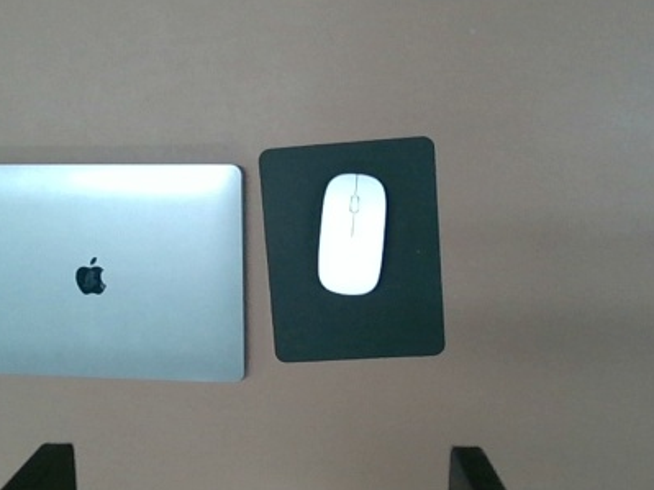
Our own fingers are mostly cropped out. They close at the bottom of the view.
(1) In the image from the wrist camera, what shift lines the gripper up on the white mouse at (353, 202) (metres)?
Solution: 0.056m to the right and 0.058m up should do it.
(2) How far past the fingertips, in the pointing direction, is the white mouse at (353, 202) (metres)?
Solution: Around 0.422m to go.
